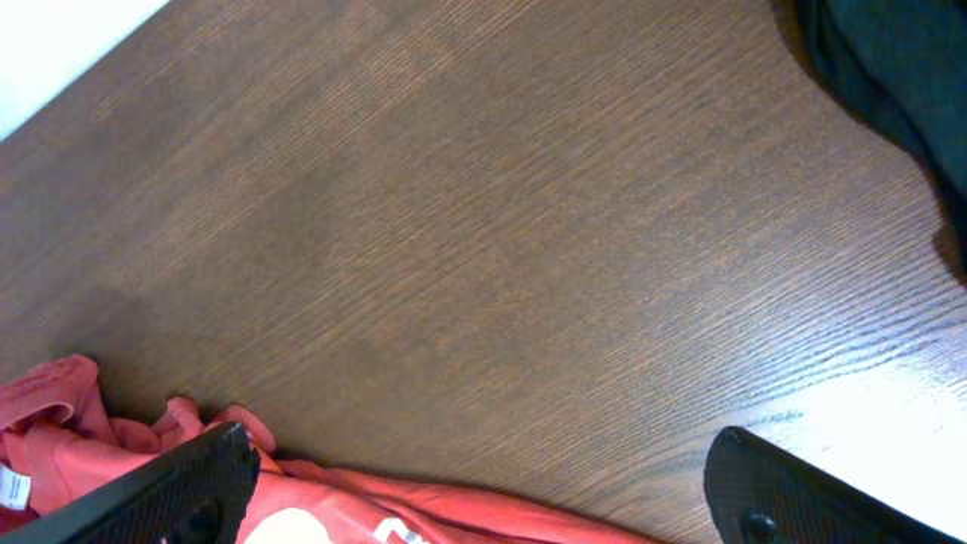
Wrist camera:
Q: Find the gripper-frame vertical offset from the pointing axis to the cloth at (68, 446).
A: down by 0.142m
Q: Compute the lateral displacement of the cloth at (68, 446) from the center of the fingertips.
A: left by 0.243m
